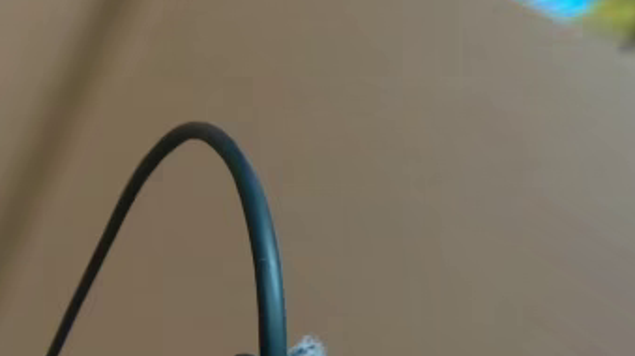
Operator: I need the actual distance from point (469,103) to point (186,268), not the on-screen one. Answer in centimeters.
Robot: 32.8
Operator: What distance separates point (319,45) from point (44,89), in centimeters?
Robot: 32.7
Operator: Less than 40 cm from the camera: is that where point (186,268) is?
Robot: nope
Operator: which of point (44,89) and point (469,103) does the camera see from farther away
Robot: point (44,89)
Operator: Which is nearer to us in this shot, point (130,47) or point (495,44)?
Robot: point (495,44)
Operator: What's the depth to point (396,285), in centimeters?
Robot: 54.1
